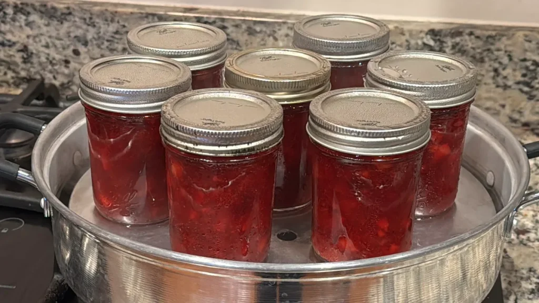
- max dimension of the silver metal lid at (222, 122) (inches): 2.8
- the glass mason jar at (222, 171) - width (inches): 2.5
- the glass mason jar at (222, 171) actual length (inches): 4.0
